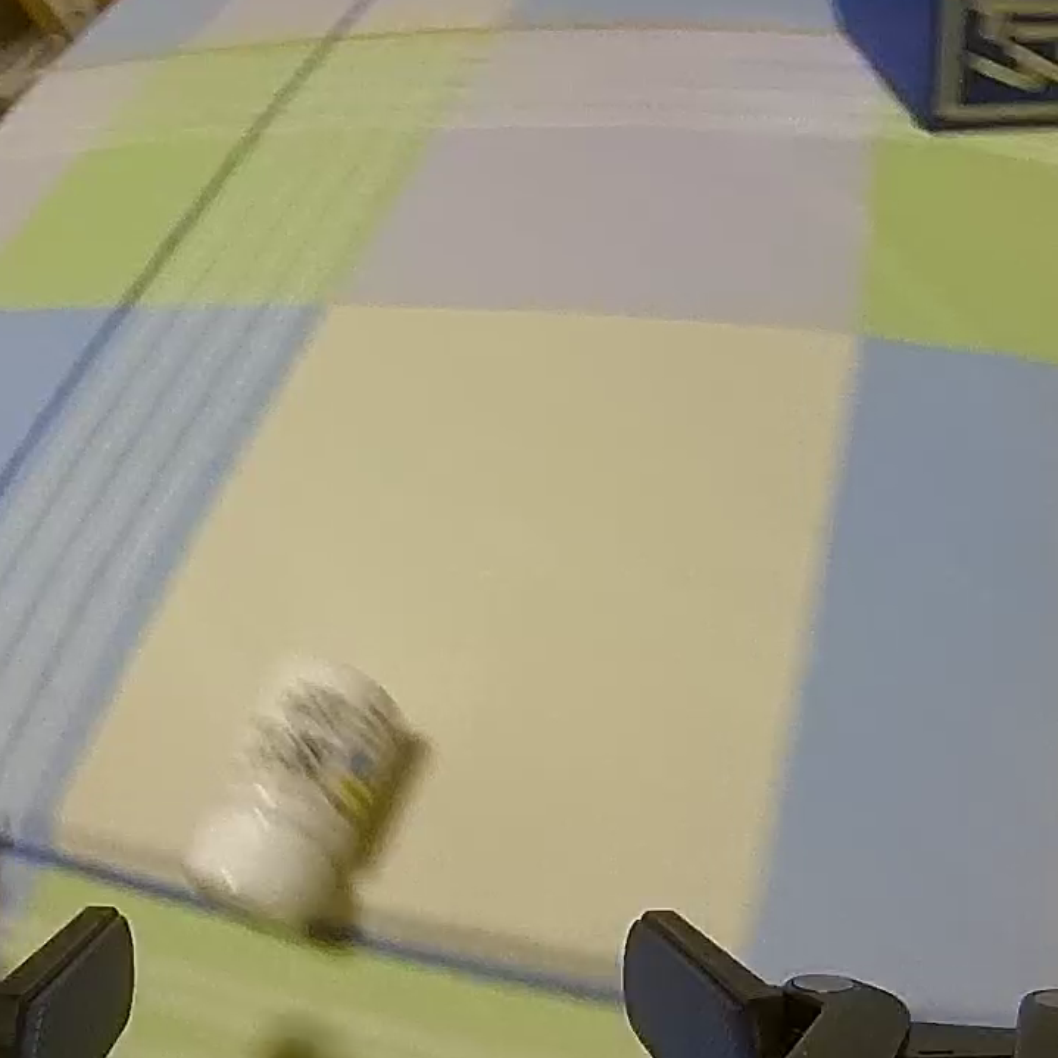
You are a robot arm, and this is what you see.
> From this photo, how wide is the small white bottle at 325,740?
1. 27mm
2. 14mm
1
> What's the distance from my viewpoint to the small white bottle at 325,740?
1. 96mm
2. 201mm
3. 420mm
2
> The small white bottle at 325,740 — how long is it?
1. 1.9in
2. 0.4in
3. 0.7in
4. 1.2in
1
